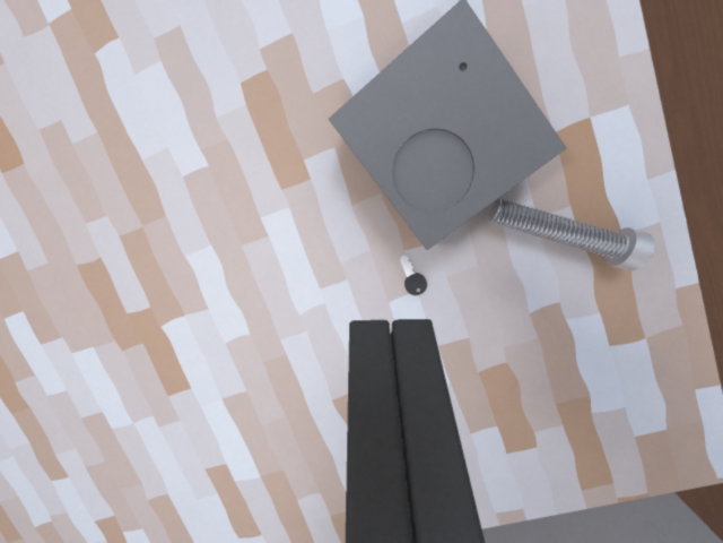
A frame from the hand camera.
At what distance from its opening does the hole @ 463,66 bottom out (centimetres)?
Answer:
0.4 cm
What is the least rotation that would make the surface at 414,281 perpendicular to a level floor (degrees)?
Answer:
89°
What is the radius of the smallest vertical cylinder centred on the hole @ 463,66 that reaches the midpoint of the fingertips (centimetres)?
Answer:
13.6 cm
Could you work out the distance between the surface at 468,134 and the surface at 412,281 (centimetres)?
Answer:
12.6 cm
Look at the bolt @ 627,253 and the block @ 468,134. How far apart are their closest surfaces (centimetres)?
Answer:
0.7 cm
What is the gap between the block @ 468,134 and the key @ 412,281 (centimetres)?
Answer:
1.6 cm
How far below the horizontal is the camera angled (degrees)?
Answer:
77°
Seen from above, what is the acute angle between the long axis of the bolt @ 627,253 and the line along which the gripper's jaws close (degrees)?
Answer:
17°
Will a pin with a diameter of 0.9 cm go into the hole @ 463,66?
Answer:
No
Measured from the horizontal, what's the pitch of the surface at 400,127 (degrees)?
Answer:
0°
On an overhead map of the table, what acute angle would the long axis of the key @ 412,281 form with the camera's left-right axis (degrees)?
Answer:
75°
